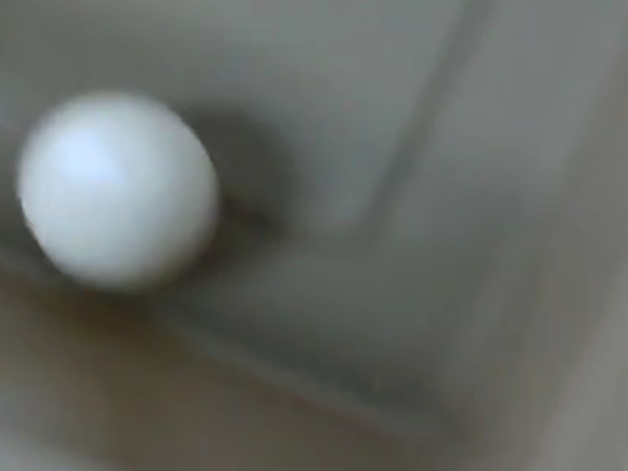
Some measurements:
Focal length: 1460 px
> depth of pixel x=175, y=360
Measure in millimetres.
It's roughly 312 mm from the lens.
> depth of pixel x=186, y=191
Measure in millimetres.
It's roughly 298 mm from the lens.
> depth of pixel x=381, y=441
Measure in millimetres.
It's roughly 312 mm from the lens.
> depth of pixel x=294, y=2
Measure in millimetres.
It's roughly 331 mm from the lens.
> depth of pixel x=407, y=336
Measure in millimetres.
It's roughly 323 mm from the lens.
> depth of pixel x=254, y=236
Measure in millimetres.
It's roughly 328 mm from the lens.
